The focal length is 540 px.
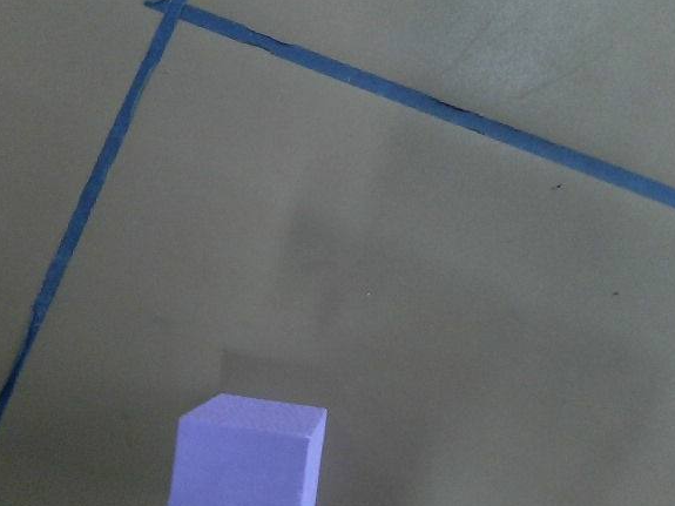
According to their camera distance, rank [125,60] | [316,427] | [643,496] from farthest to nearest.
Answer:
[125,60], [643,496], [316,427]

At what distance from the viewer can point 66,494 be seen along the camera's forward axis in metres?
0.308

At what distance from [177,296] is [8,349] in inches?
4.12

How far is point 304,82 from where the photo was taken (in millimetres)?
311

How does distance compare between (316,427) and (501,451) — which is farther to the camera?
(501,451)

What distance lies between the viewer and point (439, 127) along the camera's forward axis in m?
0.301

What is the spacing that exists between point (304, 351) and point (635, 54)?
0.244 meters

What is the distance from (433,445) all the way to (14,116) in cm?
30.8

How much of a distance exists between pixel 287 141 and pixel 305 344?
0.115 metres

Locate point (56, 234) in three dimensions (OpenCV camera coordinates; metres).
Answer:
(-0.163, -0.011, 0.320)

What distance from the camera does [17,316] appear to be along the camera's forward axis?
31.9 cm

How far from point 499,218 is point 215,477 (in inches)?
7.56

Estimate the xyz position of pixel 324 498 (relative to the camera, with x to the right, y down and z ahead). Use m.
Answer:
(-0.007, 0.133, 0.294)

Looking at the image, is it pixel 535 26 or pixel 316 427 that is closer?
pixel 316 427

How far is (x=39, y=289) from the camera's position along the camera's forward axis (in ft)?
1.045

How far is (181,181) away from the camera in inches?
12.37

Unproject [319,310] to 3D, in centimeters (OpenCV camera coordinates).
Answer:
(-1.0, 3.2, 30.1)

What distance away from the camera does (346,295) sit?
0.300m

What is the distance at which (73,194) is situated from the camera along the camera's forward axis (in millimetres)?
320

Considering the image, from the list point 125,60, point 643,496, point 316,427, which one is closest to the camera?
point 316,427

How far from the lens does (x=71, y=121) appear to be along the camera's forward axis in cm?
32.4

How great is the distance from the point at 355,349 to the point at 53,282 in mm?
179
